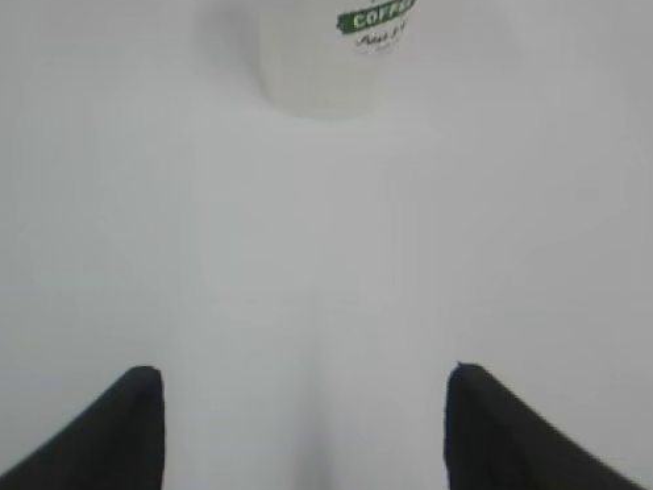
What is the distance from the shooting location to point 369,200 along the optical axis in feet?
0.892

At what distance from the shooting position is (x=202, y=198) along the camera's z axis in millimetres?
259

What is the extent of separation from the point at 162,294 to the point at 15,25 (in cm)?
18.0

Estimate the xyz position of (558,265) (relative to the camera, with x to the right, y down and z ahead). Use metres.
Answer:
(0.092, 0.008, 0.263)

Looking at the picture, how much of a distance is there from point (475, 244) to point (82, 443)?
20.2 cm

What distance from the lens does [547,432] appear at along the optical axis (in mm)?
93

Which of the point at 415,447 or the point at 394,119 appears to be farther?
the point at 394,119

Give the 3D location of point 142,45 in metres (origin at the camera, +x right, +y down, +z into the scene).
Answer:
(-0.091, -0.099, 0.318)

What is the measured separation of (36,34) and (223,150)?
11.9cm

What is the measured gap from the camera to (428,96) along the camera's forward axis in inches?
12.73

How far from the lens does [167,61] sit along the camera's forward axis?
12.34 inches

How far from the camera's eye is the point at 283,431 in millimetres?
202

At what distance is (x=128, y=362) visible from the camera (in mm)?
208

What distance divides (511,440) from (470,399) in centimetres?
1.6

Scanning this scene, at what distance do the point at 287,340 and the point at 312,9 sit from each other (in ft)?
0.412

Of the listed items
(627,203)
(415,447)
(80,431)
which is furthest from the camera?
(627,203)

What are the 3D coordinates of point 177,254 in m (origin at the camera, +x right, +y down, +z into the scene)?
(-0.056, 0.004, 0.239)

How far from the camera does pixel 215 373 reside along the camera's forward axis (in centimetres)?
21.1

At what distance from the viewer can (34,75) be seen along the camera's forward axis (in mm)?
292

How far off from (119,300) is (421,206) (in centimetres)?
12.9

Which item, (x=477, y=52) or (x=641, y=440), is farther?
(x=477, y=52)

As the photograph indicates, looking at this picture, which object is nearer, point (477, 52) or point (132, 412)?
point (132, 412)

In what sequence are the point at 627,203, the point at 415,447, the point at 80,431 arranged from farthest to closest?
the point at 627,203
the point at 415,447
the point at 80,431
